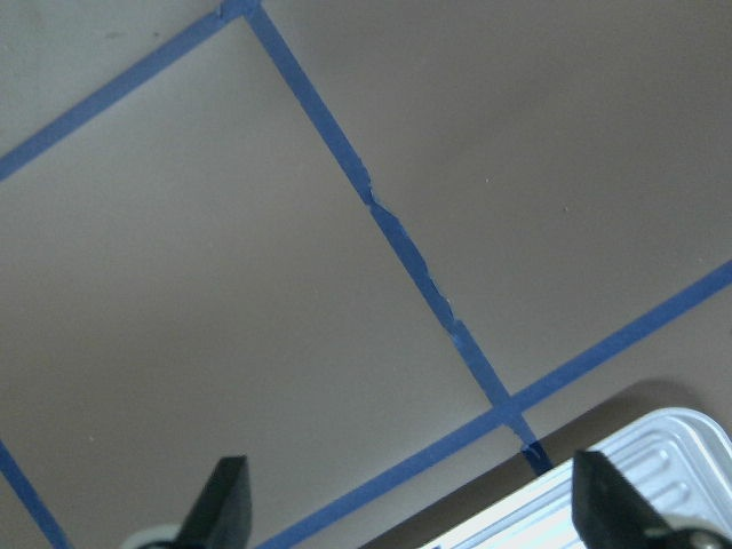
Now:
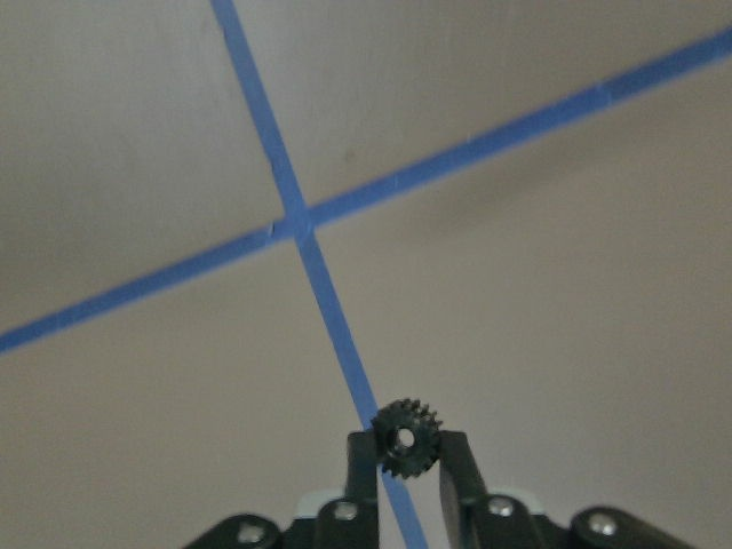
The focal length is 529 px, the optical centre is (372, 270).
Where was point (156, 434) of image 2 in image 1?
[151, 273]
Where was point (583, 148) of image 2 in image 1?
out of view
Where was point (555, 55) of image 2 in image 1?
out of view
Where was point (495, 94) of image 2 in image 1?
out of view
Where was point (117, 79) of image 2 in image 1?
out of view
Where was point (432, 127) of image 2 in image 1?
out of view
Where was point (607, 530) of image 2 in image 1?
on the gripper
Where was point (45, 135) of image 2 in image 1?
out of view
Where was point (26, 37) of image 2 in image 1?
out of view
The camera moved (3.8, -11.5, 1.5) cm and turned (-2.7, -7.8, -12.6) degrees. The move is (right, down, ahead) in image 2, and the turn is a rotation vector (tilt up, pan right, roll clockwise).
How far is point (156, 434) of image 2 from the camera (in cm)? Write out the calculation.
Match in image 1: (151, 273)
Lens distortion: small
Without the rotation = (151, 273) rotated by (2.7, 7.8, 12.6) degrees = (238, 210)
Shift in y = 210 - 434 = -224 px
Pixels from centre = 210 - 270 = -60 px
Depth = (focal length * move down - pixels from centre * move ahead) / shift = (529 * (-11.5) - (-60) * 1.5) / (-224) = (-6083.5 - (-90)) / (-224) = -5993.5 / (-224) = 26.8 cm
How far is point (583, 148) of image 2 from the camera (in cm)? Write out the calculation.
Match in image 1: out of view, so can't triangulate
Depth by eye ≈ 21.2 cm
